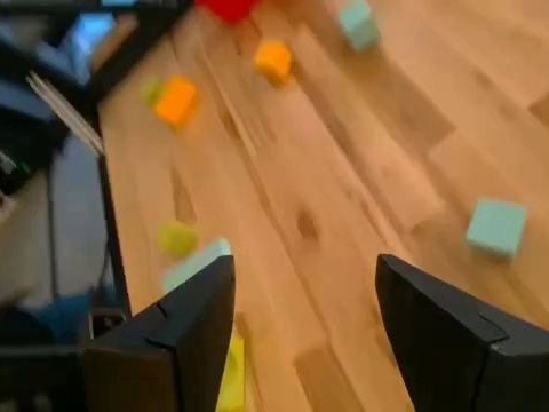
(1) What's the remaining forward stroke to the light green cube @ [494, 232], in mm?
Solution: Still 126 millimetres.
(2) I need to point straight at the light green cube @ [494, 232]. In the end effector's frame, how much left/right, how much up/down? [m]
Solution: Move 0.133 metres to the right and 0.045 metres down.
